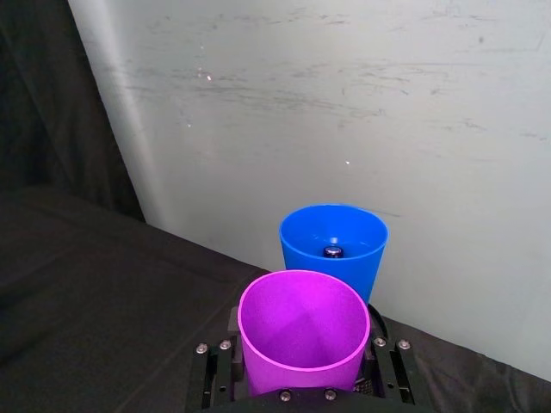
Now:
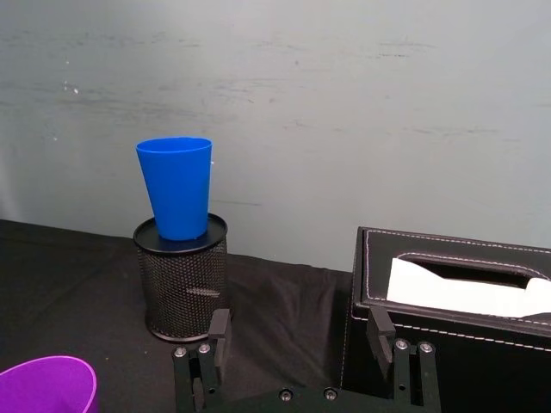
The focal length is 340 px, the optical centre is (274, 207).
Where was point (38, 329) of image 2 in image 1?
[162, 392]
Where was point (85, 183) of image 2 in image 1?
[215, 170]
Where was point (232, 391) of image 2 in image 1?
out of view
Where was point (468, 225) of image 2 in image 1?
out of view
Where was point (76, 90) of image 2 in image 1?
[209, 77]
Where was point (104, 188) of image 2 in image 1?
[232, 177]
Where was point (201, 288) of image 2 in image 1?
out of view
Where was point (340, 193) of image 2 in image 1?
[517, 216]
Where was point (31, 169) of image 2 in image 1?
[169, 152]
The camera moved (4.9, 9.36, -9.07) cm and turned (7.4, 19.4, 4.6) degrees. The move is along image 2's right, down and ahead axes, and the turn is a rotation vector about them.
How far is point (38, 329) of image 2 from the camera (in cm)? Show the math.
Match in image 1: (162, 392)
Lens distortion: small
Without the rotation = (162, 392) rotated by (-7.4, -19.4, -4.6) degrees = (15, 517)
Disparity in y = 517 - 329 = 188 px
Pixels from centre = 517 - 207 = 310 px
Depth = (focal length * move down - pixels from centre * move ahead) / disparity = (340 * 9.36 - 310 * (-9.07)) / 188 = (3182.4 - (-2811.7)) / 188 = 5994.1 / 188 = 31.9 cm
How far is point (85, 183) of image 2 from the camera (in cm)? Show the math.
Match in image 1: (215, 170)
Lens distortion: small
Without the rotation = (215, 170) rotated by (-7.4, -19.4, -4.6) degrees = (83, 223)
Disparity in y = 223 - 183 = 40 px
Pixels from centre = 223 - 207 = 16 px
Depth = (focal length * move down - pixels from centre * move ahead) / disparity = (340 * 9.36 - 16 * (-9.07)) / 40 = (3182.4 - (-145.12)) / 40 = 3327.52 / 40 = 83.2 cm
